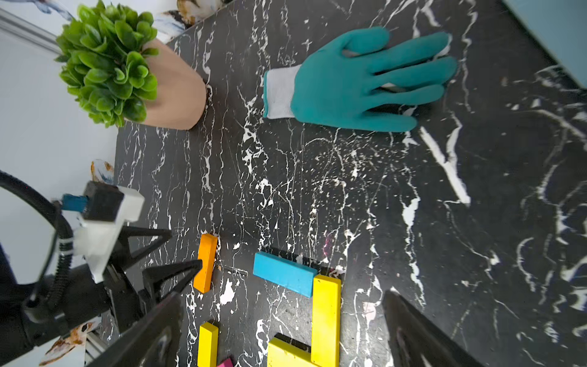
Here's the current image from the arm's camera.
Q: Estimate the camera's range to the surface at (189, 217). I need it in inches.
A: 15.8 in
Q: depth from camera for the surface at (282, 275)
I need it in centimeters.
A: 27.1 cm
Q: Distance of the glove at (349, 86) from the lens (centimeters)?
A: 23.5 cm
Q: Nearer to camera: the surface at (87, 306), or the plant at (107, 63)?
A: the surface at (87, 306)
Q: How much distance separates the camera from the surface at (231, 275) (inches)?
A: 13.2 in
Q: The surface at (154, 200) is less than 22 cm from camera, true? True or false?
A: false
